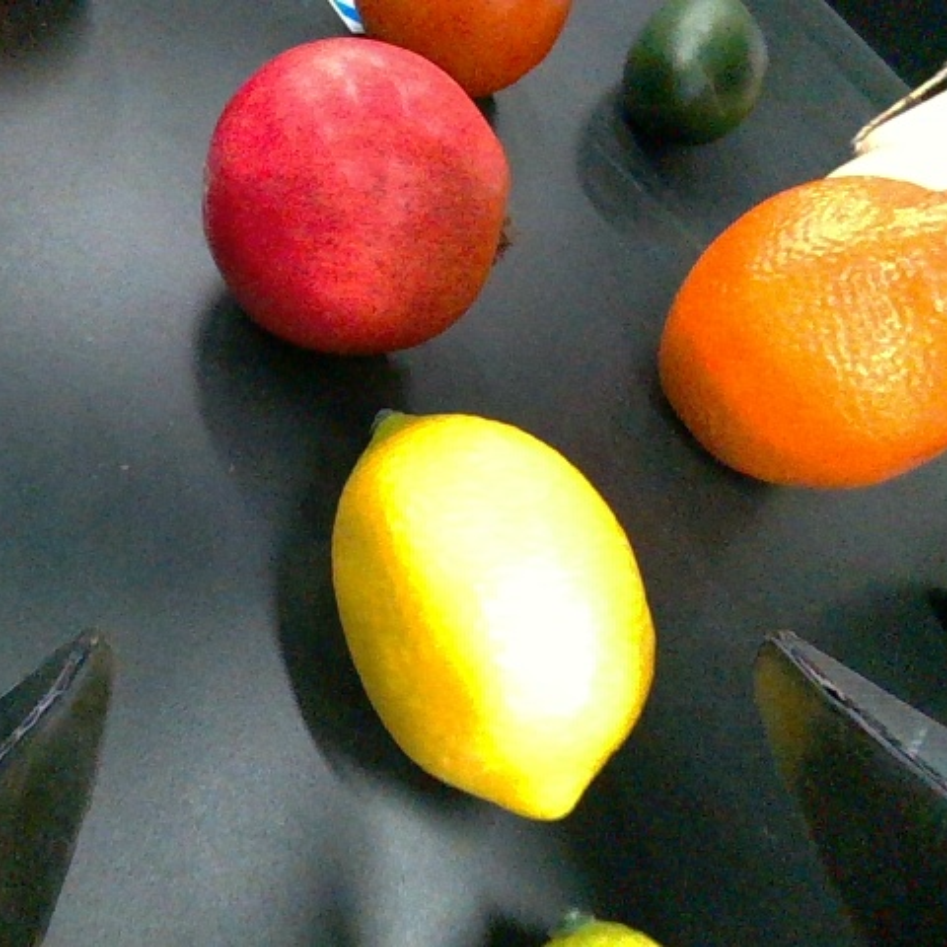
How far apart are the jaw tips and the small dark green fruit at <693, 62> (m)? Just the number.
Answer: 0.313
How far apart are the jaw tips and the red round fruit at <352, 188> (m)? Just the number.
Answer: 0.108
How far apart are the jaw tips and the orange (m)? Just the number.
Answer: 0.170
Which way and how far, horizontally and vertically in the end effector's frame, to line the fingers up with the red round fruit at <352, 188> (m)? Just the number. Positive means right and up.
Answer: (-0.011, 0.041)
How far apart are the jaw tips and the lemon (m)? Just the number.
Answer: 0.043
